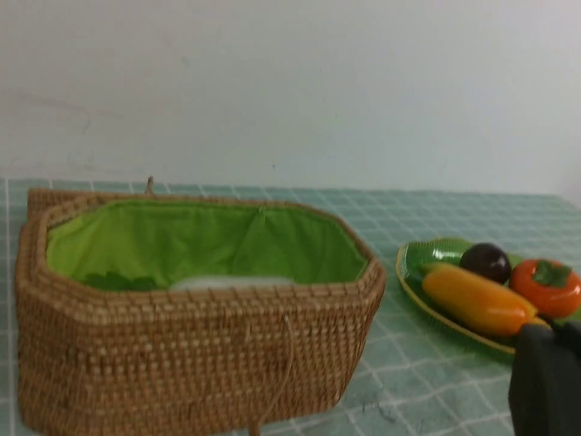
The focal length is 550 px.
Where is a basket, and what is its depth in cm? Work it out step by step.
Position in the image: (160, 362)
Edges: (16, 310), (369, 325)
Size in the image = √((369 − 16)² + (325 − 310)²) = 353 px
Physical size ≈ 24.3 cm
Depth = focal length × physical size / size in the image = 550 × 24.3 / 353 = 37.9 cm
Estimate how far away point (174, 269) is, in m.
0.506
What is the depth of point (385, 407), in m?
0.493
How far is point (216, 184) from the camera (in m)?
0.846
